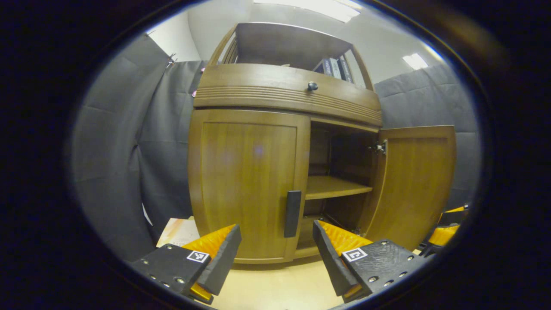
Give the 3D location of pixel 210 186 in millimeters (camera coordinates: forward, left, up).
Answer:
(291, 153, -80)

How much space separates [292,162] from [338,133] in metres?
0.43

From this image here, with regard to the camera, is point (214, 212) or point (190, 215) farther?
point (190, 215)

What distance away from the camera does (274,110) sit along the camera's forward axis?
327mm

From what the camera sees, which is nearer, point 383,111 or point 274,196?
point 274,196

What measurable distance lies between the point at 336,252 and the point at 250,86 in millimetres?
387

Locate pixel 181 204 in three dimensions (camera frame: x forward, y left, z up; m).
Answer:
(0.764, 0.677, -0.388)

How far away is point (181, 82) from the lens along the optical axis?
0.78m

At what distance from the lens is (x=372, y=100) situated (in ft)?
1.20

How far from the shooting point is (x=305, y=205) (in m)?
0.77

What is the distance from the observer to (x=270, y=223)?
12.59 inches

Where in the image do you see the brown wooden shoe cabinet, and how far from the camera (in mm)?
(284,92), 321 mm

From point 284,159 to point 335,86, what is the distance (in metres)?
0.31

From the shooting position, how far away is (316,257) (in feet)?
1.40

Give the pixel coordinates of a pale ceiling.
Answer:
(382,38)

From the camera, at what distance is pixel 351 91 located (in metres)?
0.36

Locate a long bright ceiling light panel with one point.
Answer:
(318, 5)

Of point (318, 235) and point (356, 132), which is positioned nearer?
point (318, 235)

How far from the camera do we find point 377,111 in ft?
1.21

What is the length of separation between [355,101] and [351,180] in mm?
375
